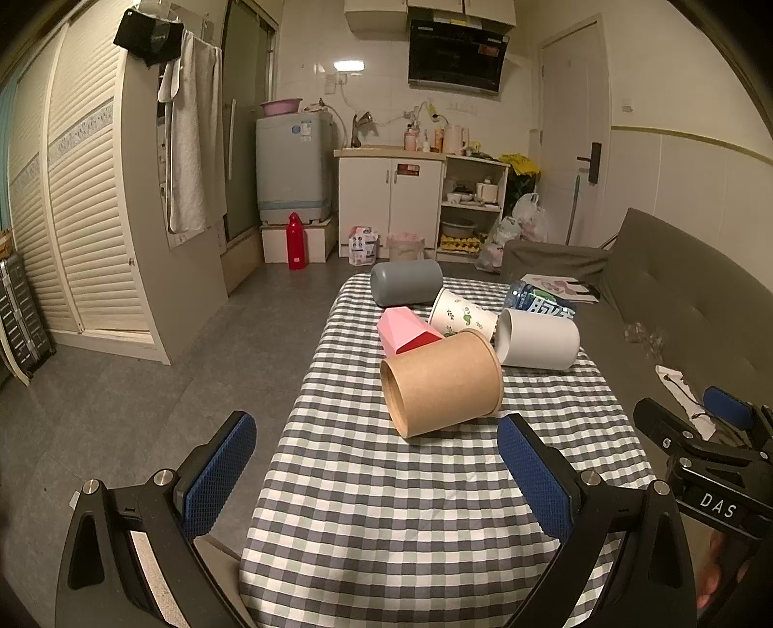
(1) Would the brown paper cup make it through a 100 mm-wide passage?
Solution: yes
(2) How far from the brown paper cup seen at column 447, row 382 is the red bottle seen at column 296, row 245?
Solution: approx. 1847 mm
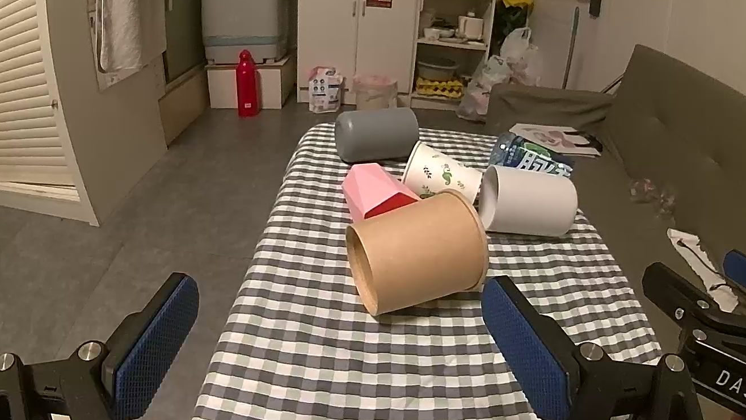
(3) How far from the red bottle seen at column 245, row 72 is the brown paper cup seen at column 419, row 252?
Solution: approx. 1827 mm
